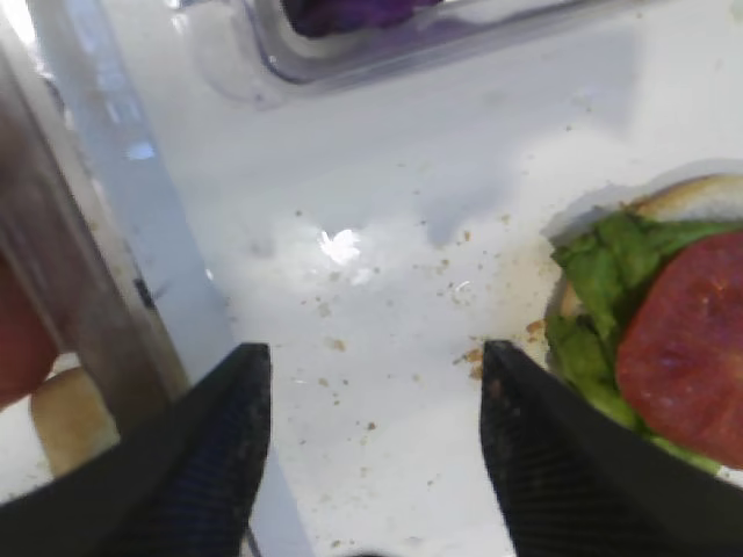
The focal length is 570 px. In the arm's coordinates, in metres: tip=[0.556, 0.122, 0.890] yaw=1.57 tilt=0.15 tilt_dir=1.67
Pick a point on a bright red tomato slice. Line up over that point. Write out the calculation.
Bright red tomato slice: at (679, 362)
Where the gripper would land: (347, 280)
Gap right in the picture: about 0.088 m
Gap up in the picture: about -0.016 m
Picture right, in the arm's axes = (cos(yaw), sin(yaw)) = (cos(1.57), sin(1.57)) = (0.001, 1.000)
Picture up, in the arm's axes = (-sin(yaw), cos(yaw)) = (-1.000, 0.001)
Move = gap right * picture right + gap up * picture up = 0.088 * (0.001, 1.000) + (-0.016) * (-1.000, 0.001) = (0.016, 0.088) m
Goal = tip + move = (0.556, 0.122) + (0.016, 0.088) = (0.572, 0.210) m
Distance to move = sqrt(0.016^2 + 0.088^2) = 0.089 m
Lined up already (within 0.02 m)? 0.089 >= 0.02, so no
